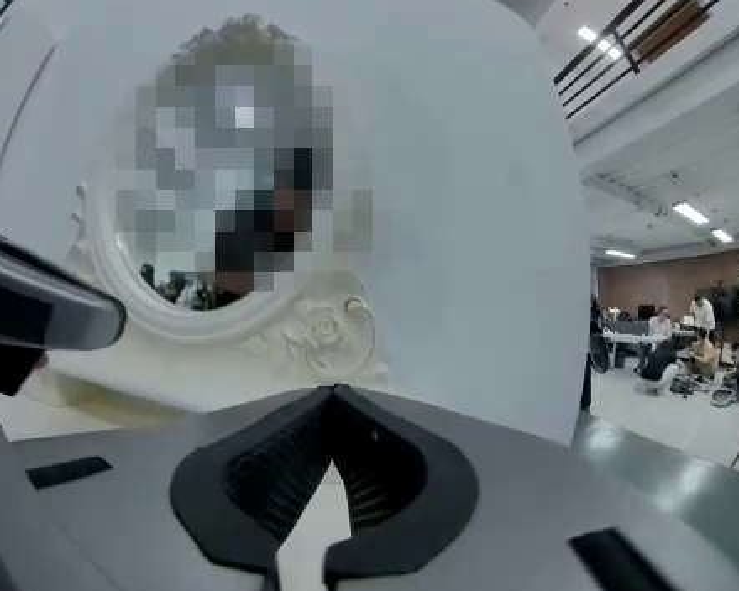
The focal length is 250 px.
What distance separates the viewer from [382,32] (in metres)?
0.412

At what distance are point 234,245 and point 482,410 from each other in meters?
0.542

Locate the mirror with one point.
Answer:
[222,217]

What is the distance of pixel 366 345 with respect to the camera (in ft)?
1.282

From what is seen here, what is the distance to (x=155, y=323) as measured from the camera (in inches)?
13.28

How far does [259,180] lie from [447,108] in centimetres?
41.2

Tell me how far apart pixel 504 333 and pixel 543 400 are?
20.3 centimetres

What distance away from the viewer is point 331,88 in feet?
1.247

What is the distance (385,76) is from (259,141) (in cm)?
29.2

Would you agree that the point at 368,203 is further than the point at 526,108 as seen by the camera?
No

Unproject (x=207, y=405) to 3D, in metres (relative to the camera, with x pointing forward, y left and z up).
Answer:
(0.358, 0.260, -0.191)

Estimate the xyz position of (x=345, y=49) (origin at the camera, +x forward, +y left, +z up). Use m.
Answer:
(0.389, 0.032, 0.512)

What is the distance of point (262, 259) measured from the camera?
0.394 meters

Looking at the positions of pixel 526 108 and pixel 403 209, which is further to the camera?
pixel 526 108

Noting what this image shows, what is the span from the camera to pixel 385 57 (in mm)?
412

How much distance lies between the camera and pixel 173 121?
0.347 metres

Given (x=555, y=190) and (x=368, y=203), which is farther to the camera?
(x=555, y=190)

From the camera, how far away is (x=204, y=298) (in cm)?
37.6
